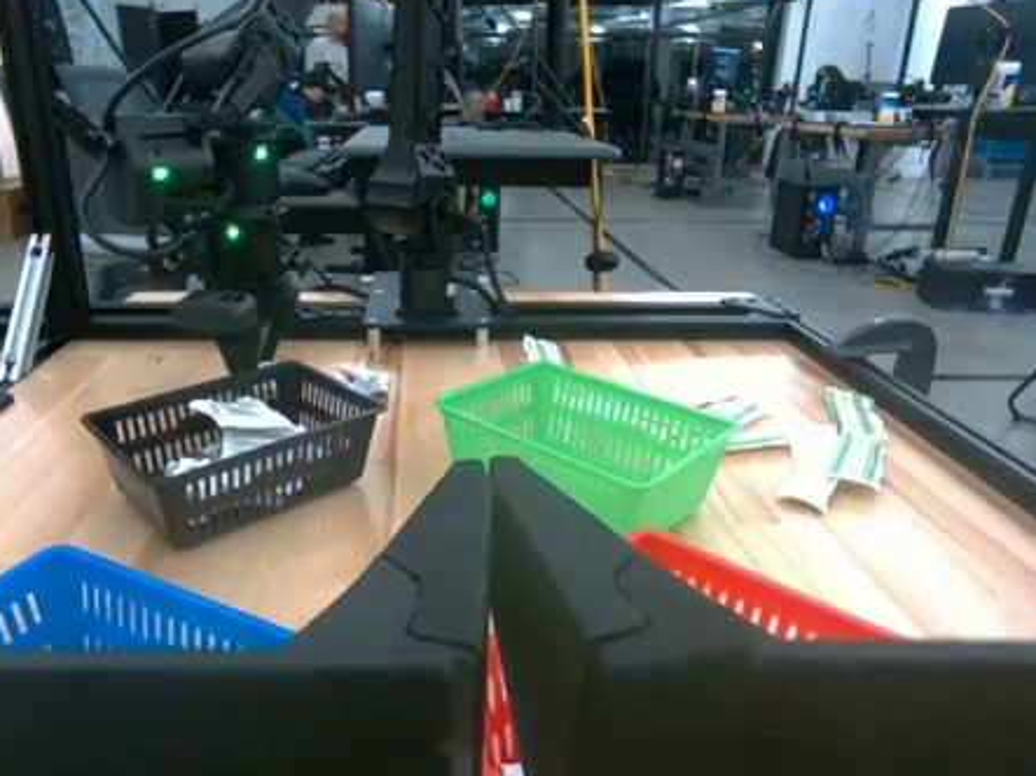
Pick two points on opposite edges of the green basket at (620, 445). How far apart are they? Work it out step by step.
Actual span: about 17.0 cm
Opposite edges: (438, 399), (707, 487)
Span in pixels = sqrt((707 - 438)^2 + (487 - 399)^2) = 283 px
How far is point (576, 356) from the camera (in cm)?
72.5
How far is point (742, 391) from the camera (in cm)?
64.8
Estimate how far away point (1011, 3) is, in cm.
327.0
